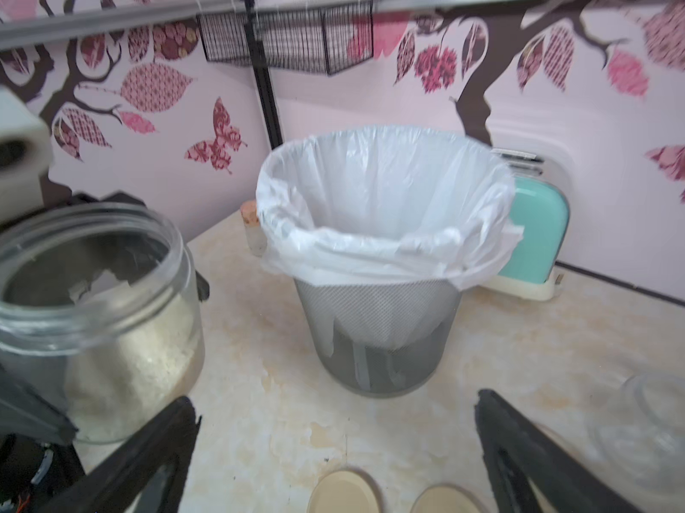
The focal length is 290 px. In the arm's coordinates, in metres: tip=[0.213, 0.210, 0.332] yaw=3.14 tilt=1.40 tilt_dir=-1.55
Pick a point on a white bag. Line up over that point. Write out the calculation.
White bag: at (384, 205)
Spot straight below the gripper: below the picture
Gap right in the picture ≈ 0.056 m
Gap up in the picture ≈ 0.337 m
Picture right, in the arm's axes = (cos(yaw), sin(yaw)) = (cos(3.14), sin(3.14)) = (-1.000, 0.002)
Picture up, in the arm's axes = (-sin(yaw), cos(yaw)) = (-0.002, -1.000)
Move = gap right × picture right + gap up × picture up = 0.056 × (-1.000, 0.002) + 0.337 × (-0.002, -1.000) = (-0.057, -0.337) m
Goal = tip + move = (0.213, 0.210) + (-0.057, -0.337) = (0.156, -0.127) m
Length of the move = √((-0.057)² + (-0.337)²) = 0.342 m
Already lined up (within 0.02 m)? 0.342 ≥ 0.02, so no
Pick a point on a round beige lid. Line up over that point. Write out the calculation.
Round beige lid: at (344, 494)
Spot straight below the gripper: below the picture
Gap right in the picture ≈ -0.028 m
Gap up in the picture ≈ 0.065 m
Picture right, in the arm's axes = (cos(yaw), sin(yaw)) = (cos(3.14), sin(3.14)) = (-1.000, 0.002)
Picture up, in the arm's axes = (-sin(yaw), cos(yaw)) = (-0.002, -1.000)
Move = gap right × picture right + gap up × picture up = -0.028 × (-1.000, 0.002) + 0.065 × (-0.002, -1.000) = (0.028, -0.065) m
Goal = tip + move = (0.213, 0.210) + (0.028, -0.065) = (0.241, 0.145) m
Length of the move = √(0.028² + (-0.065)²) = 0.071 m
Already lined up (within 0.02 m)? 0.071 ≥ 0.02, so no
